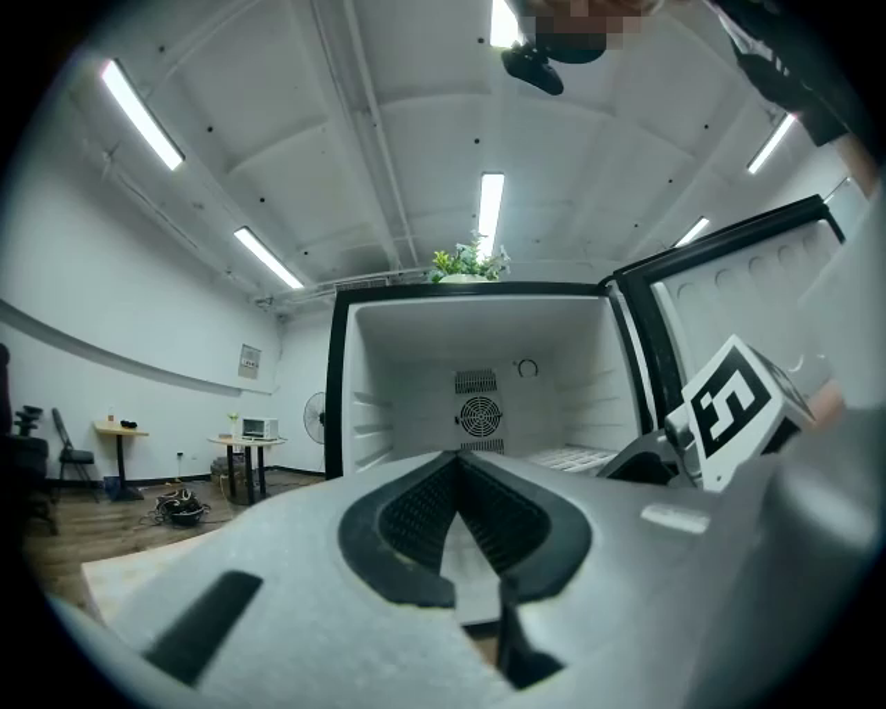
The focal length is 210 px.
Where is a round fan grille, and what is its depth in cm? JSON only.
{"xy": [481, 414], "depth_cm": 41.5}
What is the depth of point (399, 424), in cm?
39.7
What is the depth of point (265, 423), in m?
1.982
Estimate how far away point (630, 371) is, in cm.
23.6
